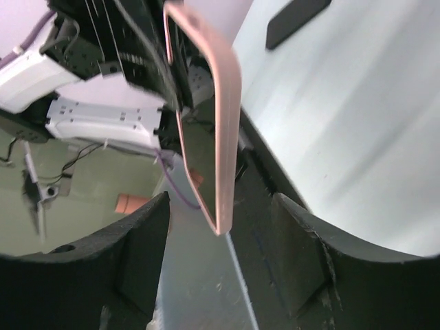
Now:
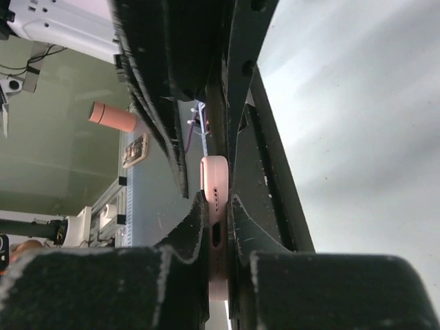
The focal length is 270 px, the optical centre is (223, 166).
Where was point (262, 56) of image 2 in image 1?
[248, 106]
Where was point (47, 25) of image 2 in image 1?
[72, 120]
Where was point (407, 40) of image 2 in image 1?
[354, 44]
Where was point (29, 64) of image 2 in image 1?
[63, 171]
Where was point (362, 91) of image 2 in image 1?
[334, 94]
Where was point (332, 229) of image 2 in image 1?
[347, 223]
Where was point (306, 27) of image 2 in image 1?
[278, 72]
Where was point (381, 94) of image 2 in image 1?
[349, 89]
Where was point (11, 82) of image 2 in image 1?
[49, 189]
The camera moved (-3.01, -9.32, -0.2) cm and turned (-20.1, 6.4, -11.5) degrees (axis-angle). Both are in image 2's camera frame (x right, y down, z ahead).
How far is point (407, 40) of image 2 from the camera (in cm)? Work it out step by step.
Match in image 1: (354, 44)
Lens distortion: small
With the camera's turn undone = (354, 44) rotated by (20.1, -6.4, 11.5) degrees = (380, -50)
Shift in y = -50 − 40 = -90 px
Pixels from centre = -50 − 166 = -216 px
Depth = (focal length × move down − pixels from centre × move ahead) ÷ shift = (270 × (-9.32) − (-216) × (-0.2)) ÷ (-90) = (-2516.4 − 43.2) ÷ (-90) = -2559.6 ÷ (-90) = 28.4 cm
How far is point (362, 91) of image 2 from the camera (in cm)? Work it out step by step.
Match in image 1: (334, 94)
Lens distortion: small
With the camera's turn undone = (334, 94) rotated by (20.1, -6.4, 11.5) degrees = (338, 9)
Shift in y = 9 − 91 = -82 px
Pixels from centre = 9 − 166 = -157 px
Depth = (focal length × move down − pixels from centre × move ahead) ÷ shift = (270 × (-9.32) − (-157) × (-0.2)) ÷ (-82) = (-2516.4 − 31.4) ÷ (-82) = -2547.8 ÷ (-82) = 31.1 cm
